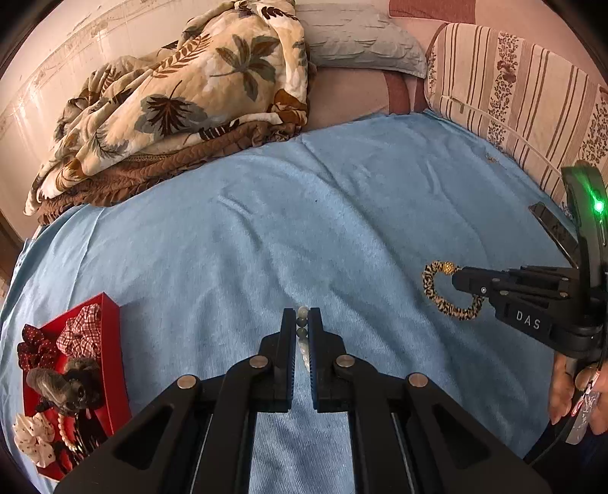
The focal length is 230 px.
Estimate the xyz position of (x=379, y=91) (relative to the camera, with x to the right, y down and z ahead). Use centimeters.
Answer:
(20.8, -43.9, 49.0)

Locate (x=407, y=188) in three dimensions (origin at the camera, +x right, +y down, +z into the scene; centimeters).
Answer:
(16.1, -10.1, 31.9)

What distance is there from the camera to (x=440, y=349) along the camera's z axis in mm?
173

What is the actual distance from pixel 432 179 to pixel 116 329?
502mm

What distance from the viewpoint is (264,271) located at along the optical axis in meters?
0.25

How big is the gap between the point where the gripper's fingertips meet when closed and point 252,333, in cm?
9.7

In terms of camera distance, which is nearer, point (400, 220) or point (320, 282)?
point (320, 282)

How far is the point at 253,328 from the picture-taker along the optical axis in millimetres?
210

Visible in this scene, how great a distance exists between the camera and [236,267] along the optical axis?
0.846 feet

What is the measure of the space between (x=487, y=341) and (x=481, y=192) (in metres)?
0.27

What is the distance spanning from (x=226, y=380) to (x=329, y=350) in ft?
0.14

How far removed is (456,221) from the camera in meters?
0.27

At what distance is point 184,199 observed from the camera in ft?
1.18

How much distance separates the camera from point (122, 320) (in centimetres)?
22.0

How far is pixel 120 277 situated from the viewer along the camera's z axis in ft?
0.86

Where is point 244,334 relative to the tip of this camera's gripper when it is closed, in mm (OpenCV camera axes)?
(-54, 40, 76)

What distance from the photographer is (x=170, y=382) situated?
0.17 metres

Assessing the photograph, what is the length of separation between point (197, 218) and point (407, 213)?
29.9cm

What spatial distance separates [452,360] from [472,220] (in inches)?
8.14

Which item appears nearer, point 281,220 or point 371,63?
point 281,220

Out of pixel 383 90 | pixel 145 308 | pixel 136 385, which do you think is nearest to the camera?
pixel 136 385

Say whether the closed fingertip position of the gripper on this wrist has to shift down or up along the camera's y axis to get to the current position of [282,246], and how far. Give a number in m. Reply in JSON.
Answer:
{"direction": "up", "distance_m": 0.045}

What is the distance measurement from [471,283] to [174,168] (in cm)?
53.0

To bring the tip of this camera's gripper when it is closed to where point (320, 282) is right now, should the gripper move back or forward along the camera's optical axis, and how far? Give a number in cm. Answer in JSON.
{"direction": "forward", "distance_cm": 10.6}

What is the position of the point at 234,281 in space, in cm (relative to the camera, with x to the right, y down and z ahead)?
(-7.4, 2.8, 24.7)

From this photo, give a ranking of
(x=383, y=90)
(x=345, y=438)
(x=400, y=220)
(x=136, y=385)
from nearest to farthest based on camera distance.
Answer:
1. (x=345, y=438)
2. (x=136, y=385)
3. (x=400, y=220)
4. (x=383, y=90)

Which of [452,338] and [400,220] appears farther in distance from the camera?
[400,220]
